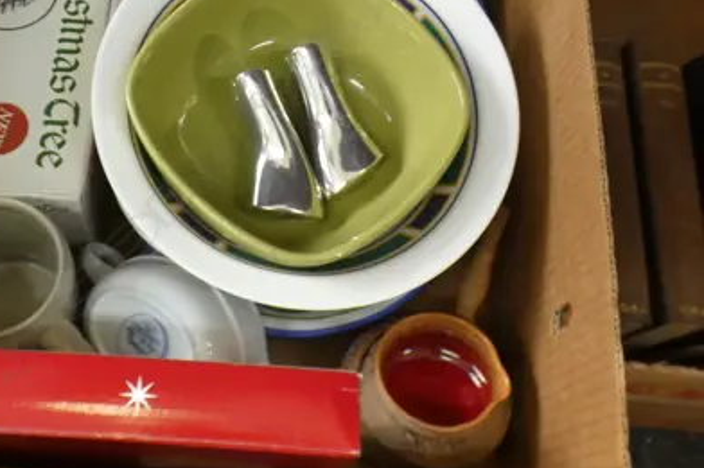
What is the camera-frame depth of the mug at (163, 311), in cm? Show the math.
Edges: (82, 308), (263, 324)
Physical span parallel to the image plane ≈ 11.3 cm
Span in the image = sqrt((263 - 82)^2 + (324 - 308)^2) = 182 px
Focal length ≈ 990 px
Depth = focal length * physical span / span in the image = 990 * 11.3 / 182 = 61.5 cm
